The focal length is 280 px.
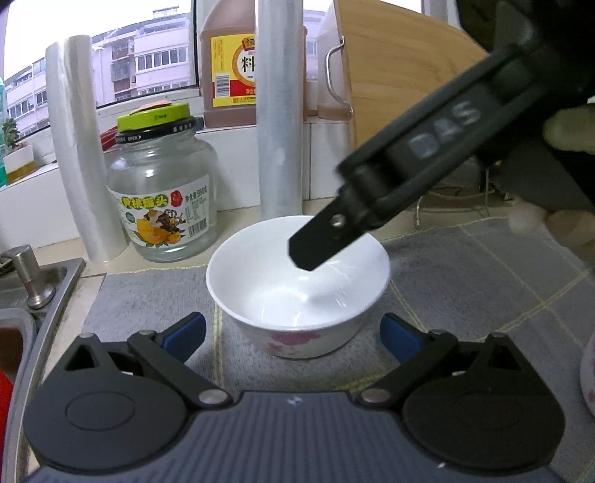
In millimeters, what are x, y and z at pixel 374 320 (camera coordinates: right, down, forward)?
(58, 52, 192)

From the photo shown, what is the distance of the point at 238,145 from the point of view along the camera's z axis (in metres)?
0.312

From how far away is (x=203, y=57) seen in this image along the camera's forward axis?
26.1 cm

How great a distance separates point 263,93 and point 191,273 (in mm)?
178

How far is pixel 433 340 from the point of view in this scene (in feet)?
0.308

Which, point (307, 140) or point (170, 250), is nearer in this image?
point (170, 250)

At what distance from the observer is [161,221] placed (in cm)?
22.1

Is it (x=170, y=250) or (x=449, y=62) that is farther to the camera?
(x=449, y=62)

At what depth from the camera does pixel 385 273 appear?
0.157 m

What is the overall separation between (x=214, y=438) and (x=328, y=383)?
0.399 ft

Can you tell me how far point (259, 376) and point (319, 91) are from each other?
39.0 centimetres

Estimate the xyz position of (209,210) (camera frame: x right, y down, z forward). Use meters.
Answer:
(-0.083, -0.037, 0.257)

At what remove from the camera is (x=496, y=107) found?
48mm

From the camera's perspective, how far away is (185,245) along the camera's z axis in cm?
24.9

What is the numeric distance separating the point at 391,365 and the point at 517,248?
26.2 cm

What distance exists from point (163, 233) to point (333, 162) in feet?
0.780

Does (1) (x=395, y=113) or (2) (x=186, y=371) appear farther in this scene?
(1) (x=395, y=113)

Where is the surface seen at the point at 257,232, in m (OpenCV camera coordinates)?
(-0.027, -0.012, 0.196)

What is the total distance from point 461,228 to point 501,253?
66mm

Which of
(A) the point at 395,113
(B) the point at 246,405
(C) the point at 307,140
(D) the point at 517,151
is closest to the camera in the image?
(B) the point at 246,405

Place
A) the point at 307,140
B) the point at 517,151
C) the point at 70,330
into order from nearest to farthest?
the point at 517,151
the point at 70,330
the point at 307,140

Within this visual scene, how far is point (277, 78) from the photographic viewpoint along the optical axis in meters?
0.215

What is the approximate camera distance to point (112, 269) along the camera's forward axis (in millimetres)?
241
